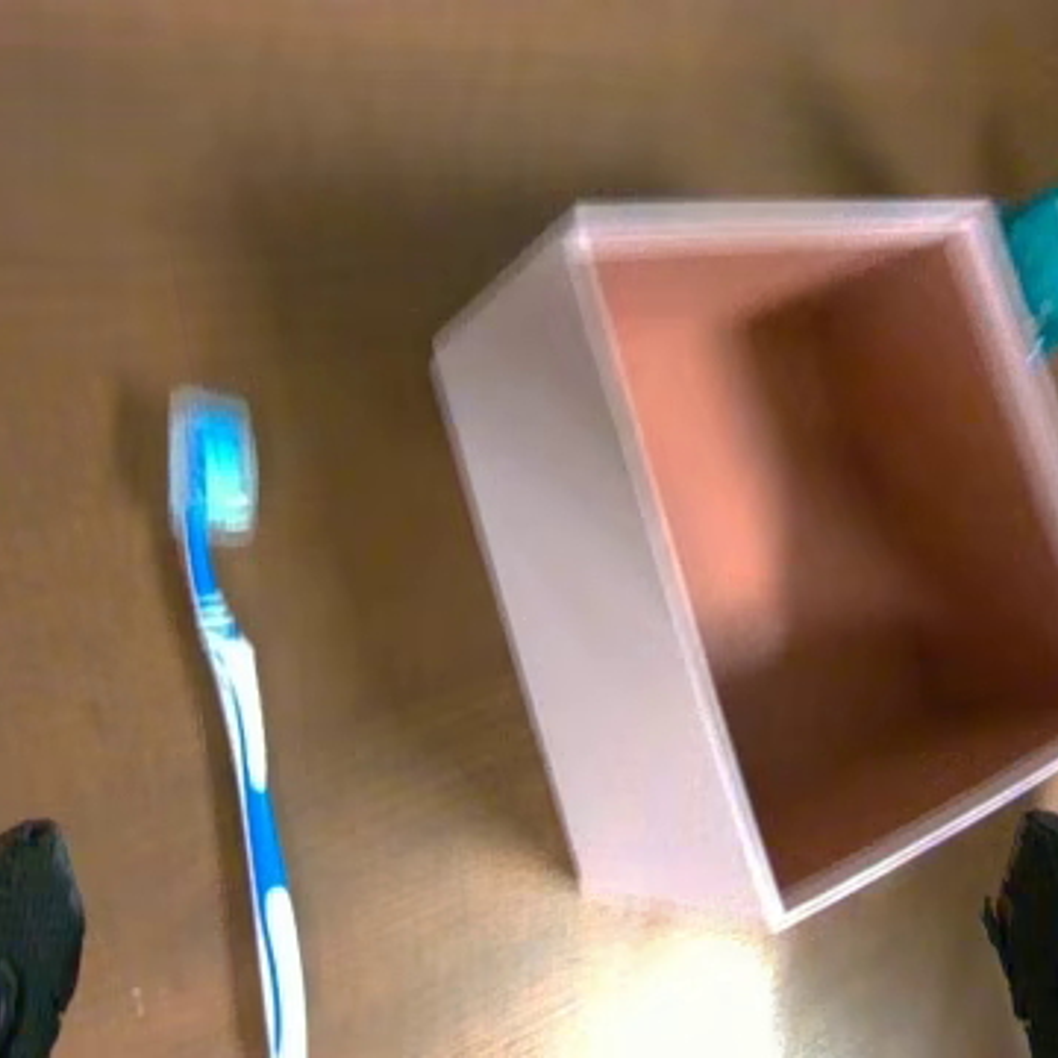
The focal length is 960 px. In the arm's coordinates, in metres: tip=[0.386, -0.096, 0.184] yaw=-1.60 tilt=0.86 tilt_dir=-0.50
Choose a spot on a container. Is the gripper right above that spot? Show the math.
Container: at (768, 468)
Going straight down, the gripper lands at: (207, 828)
Offset right in the image ≈ 0.209 m
Offset up in the image ≈ 0.144 m
Image right, in the arm's axes = (cos(yaw), sin(yaw)) = (cos(-1.60), sin(-1.60)) = (-0.029, -1.000)
Image up, in the arm's axes = (-sin(yaw), cos(yaw)) = (1.000, -0.029)
Move = offset right × image right + offset up × image up = 0.209 × (-0.029, -1.000) + 0.144 × (1.000, -0.029) = (0.138, -0.213) m
New position = tip + move = (0.386, -0.096) + (0.138, -0.213) = (0.524, -0.309) m
Length of the move = √(0.138² + (-0.213)²) = 0.254 m
Lined up (within 0.02 m)? 0.254 ≥ 0.02, so no
